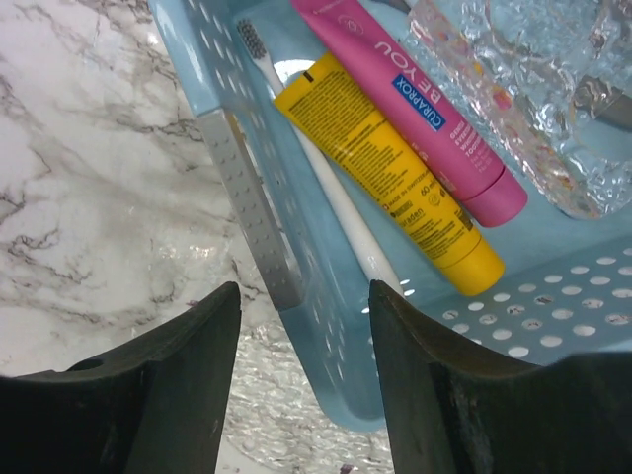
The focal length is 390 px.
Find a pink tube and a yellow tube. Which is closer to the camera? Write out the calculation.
Pink tube: pixel (413, 104), depth ~ 18.2 cm
Yellow tube: pixel (326, 104), depth ~ 20.3 cm
Depths: 18.2 < 20.3
Closer to the camera: pink tube
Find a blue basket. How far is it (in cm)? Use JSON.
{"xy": [560, 303], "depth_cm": 19.2}
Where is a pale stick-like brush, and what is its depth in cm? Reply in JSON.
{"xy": [373, 262], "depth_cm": 22.8}
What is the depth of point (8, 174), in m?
0.225
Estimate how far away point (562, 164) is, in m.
0.132
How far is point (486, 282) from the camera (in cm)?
20.2
